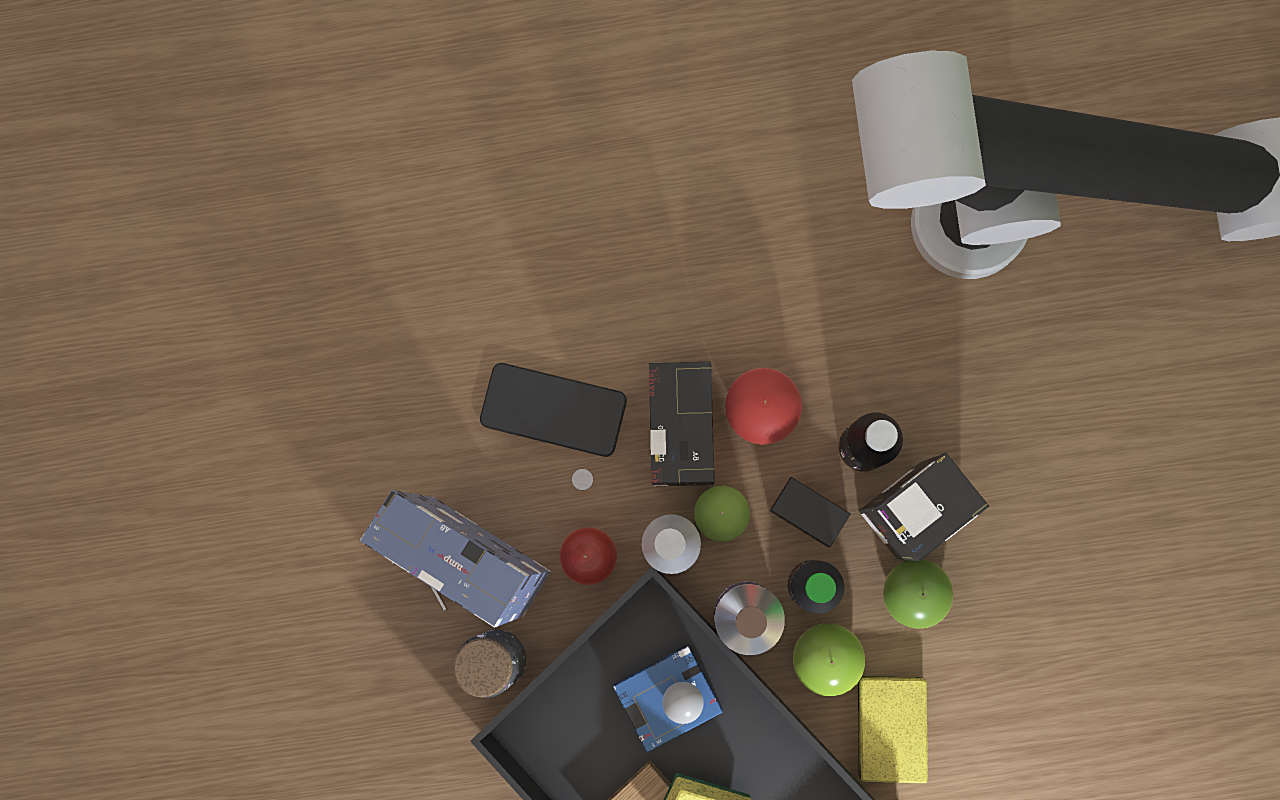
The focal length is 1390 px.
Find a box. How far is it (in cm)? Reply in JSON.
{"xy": [651, 691], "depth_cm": 146.5}
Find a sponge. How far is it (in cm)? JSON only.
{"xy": [892, 729], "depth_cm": 145.9}
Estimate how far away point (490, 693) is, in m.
1.400
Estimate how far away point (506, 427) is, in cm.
152.8
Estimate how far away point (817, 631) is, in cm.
144.6
